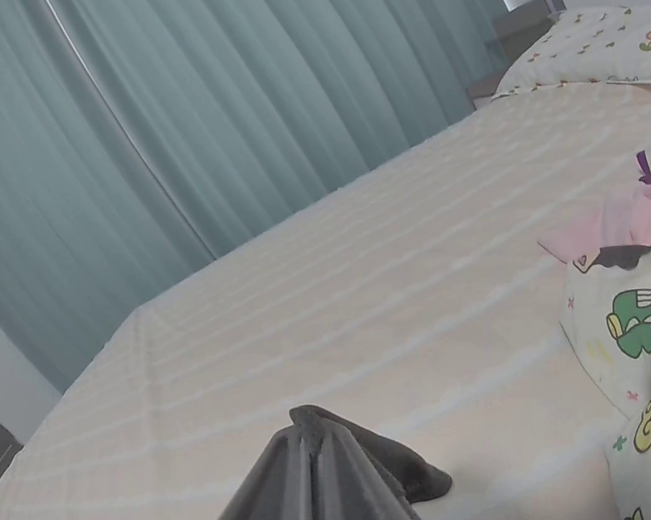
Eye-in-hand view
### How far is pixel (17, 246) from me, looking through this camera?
1.32 metres

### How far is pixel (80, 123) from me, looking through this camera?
1.15 metres

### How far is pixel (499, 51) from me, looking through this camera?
1.20 metres

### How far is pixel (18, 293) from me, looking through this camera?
1.43 metres

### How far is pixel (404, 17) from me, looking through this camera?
1.11 metres

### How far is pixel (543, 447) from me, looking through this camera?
0.15 metres

